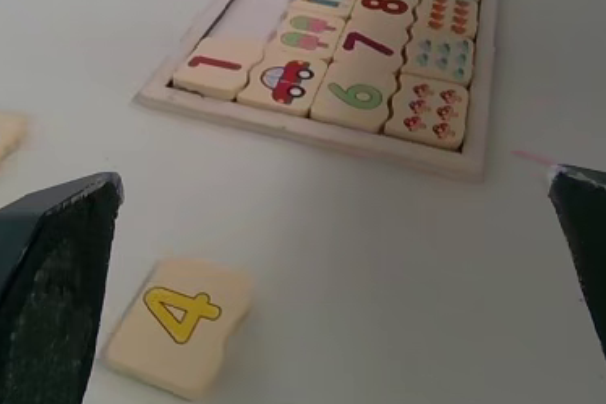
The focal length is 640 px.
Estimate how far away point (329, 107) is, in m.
0.236
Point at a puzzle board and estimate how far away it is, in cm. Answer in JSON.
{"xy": [379, 15], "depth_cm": 29.0}
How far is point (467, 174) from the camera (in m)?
0.218
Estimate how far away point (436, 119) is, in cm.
23.6
